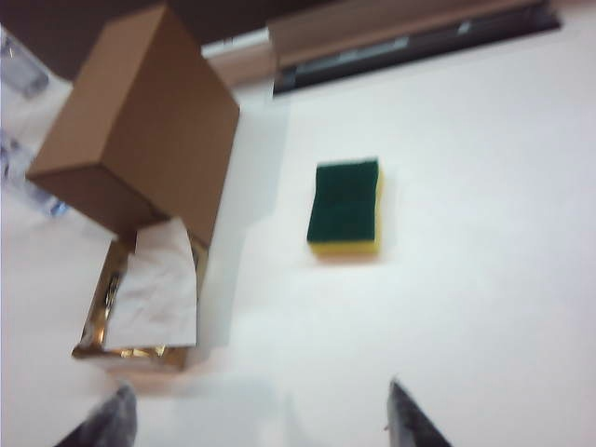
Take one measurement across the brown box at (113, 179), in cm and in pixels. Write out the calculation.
Real size ≈ 19.5 cm
Edges: (33, 162), (218, 203)
Apparent size = √((218 − 33)² + (203 − 162)²) = 189 px
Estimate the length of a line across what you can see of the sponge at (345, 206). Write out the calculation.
Real size ≈ 6.9 cm
Edges: (312, 206), (378, 207)
Apparent size = √((378 − 312)² + (207 − 206)²) = 66 px
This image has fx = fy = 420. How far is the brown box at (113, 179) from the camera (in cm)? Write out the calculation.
Distance from the camera = focal length × real size ÷ apparent size = 420 × 19.5 ÷ 189 = 43.3 cm
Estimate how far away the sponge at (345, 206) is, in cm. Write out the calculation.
Distance from the camera = focal length × real size ÷ apparent size = 420 × 6.9 ÷ 66 = 43.9 cm
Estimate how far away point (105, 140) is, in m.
0.377
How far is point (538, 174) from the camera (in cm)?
41.5
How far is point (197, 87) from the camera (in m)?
0.514
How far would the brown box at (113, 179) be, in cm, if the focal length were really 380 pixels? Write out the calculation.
Distance from the camera = focal length × real size ÷ apparent size = 380 × 19.5 ÷ 189 = 39.2 cm
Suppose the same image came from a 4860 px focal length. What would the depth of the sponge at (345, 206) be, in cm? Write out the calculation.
Distance from the camera = focal length × real size ÷ apparent size = 4860 × 6.9 ÷ 66 = 508.1 cm
